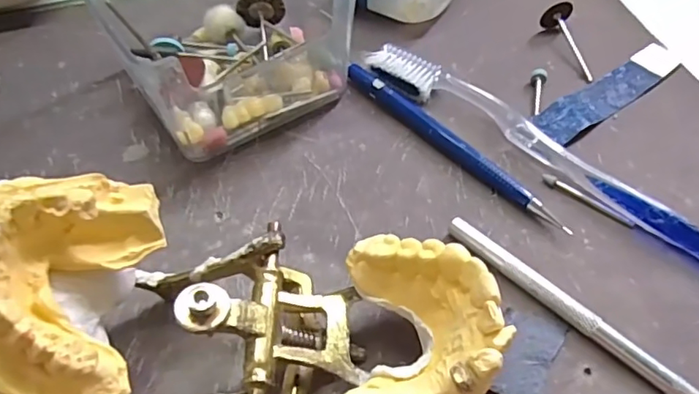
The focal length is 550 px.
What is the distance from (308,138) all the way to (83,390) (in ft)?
0.500

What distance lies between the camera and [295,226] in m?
0.231

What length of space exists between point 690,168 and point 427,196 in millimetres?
120

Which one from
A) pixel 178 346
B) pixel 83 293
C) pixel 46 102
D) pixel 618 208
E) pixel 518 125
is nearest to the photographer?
pixel 83 293

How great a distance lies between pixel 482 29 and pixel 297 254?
0.563 ft

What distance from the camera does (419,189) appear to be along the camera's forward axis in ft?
0.790

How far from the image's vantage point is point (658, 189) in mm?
237

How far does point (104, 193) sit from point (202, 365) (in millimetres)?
68

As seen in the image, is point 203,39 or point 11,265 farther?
point 203,39

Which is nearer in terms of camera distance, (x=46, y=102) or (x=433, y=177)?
(x=433, y=177)

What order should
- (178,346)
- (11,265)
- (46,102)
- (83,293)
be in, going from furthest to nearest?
(46,102)
(178,346)
(83,293)
(11,265)

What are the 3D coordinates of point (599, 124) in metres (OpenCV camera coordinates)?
(0.120, -0.034, 0.259)

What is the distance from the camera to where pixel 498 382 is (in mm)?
186

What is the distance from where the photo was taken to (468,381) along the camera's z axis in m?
0.142

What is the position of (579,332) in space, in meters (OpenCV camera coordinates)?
(0.085, 0.050, 0.196)

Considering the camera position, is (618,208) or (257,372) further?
(618,208)

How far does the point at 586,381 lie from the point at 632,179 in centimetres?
9.9

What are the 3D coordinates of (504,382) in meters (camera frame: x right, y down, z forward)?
(0.054, 0.065, 0.186)

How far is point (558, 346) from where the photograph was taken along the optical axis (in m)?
0.193

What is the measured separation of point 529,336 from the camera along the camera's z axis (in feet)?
0.644

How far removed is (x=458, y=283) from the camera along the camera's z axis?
0.531 ft

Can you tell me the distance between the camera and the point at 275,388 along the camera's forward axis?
0.175 meters

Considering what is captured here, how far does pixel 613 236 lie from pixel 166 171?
193 millimetres
